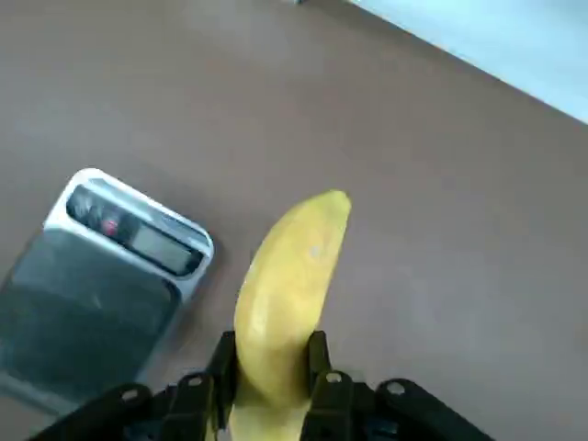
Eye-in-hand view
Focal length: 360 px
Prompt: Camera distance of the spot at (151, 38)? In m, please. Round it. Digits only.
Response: 0.37

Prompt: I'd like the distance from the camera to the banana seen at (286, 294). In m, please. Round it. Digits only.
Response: 0.14

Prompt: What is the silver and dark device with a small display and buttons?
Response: It looks like a small digital scale.

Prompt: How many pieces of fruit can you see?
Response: There is one piece of fruit.

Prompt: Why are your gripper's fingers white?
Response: They aren't white; they're black.

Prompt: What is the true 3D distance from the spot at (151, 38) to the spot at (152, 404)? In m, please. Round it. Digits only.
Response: 0.37

